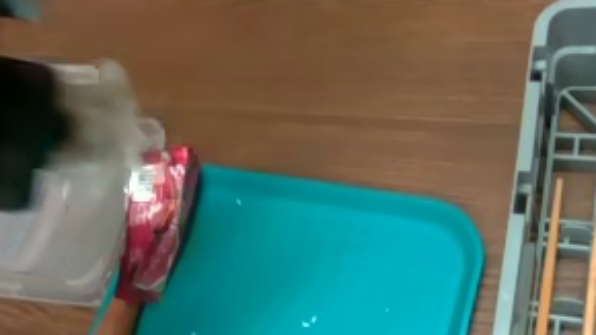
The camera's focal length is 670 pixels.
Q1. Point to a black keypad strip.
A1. Not in the image.

